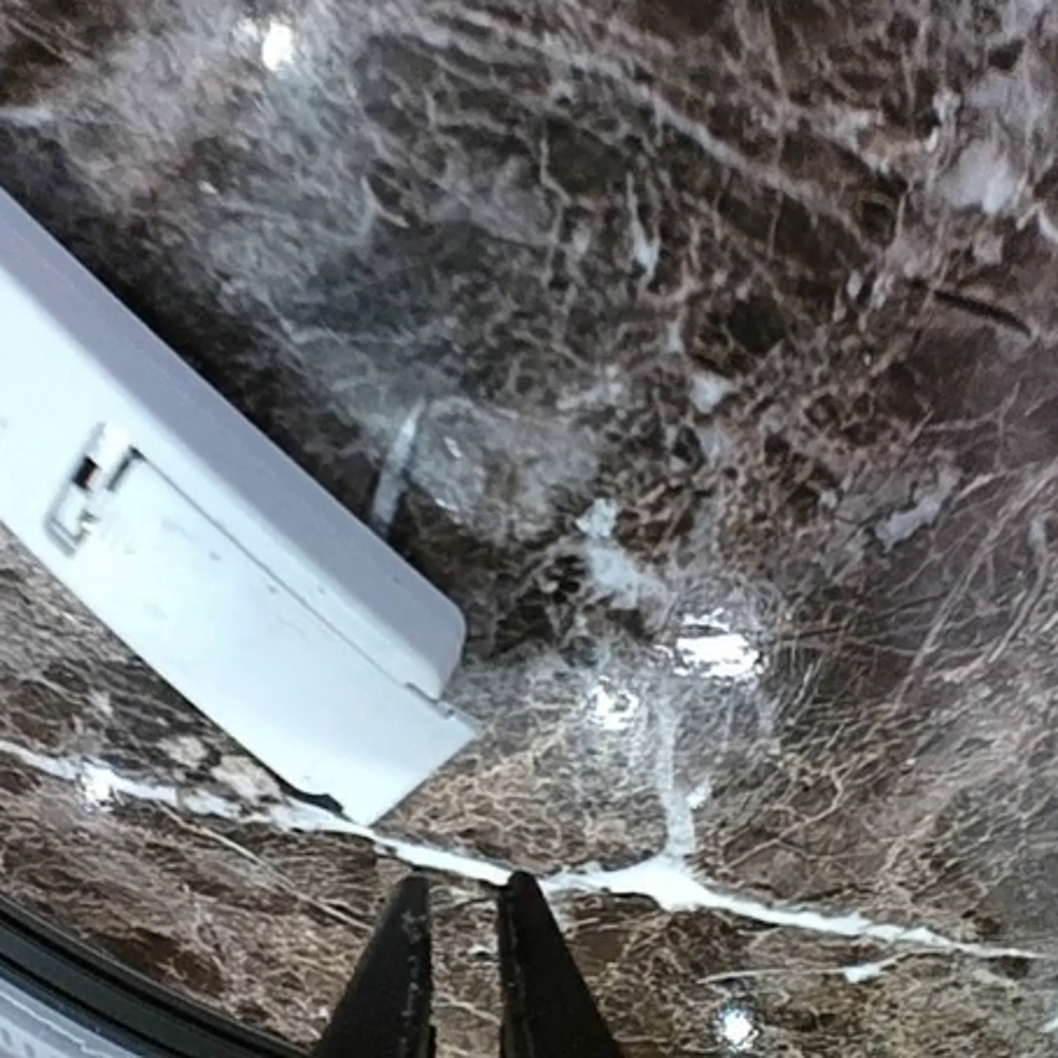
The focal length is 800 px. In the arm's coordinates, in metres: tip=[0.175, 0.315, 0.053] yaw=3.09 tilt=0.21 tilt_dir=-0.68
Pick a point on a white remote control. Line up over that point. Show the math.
White remote control: at (171, 516)
Spot straight below the gripper: (506, 729)
Offset right in the picture ≈ -0.044 m
Offset up in the picture ≈ 0.044 m
Picture right, in the arm's axes = (cos(yaw), sin(yaw)) = (cos(3.09), sin(3.09)) = (-0.999, 0.052)
Picture up, in the arm's axes = (-sin(yaw), cos(yaw)) = (-0.052, -0.999)
Move = offset right * picture right + offset up * picture up = -0.044 * (-0.999, 0.052) + 0.044 * (-0.052, -0.999) = (0.042, -0.046) m
Target = tip + move = (0.175, 0.315) + (0.042, -0.046) = (0.217, 0.269) m
Length of the move = sqrt(0.042^2 + (-0.046)^2) = 0.062 m
Lined up already (within 0.02 m)? 0.062 >= 0.02, so no
